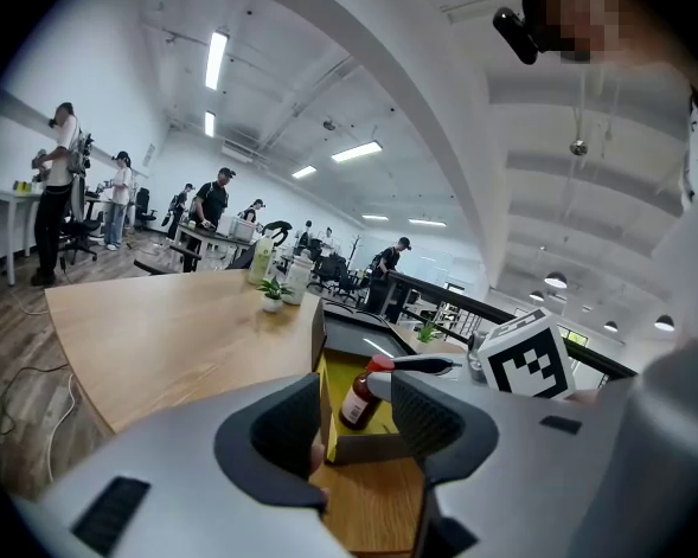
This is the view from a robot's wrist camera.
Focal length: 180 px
In this image, the depth of the bottle at (362,392) is roughly 0.19 metres.
The depth of the spot at pixel (456,225) is 5.02 metres.
Seen from the camera, the spot at pixel (362,168) lies at a depth of 4.55 metres.
Measured point to point, the spot at pixel (362,168) and the bottle at (362,392) are 5.42 metres apart.
Of the two, the spot at pixel (461,136) and the spot at pixel (203,358), the one nearest the camera is the spot at pixel (203,358).
The real-world distance between the spot at pixel (456,225) and the spot at pixel (370,170) is approximately 3.15 metres.
The spot at pixel (516,238) is at a depth of 4.22 metres.
The camera sees the spot at pixel (370,170) at a depth of 4.46 metres.
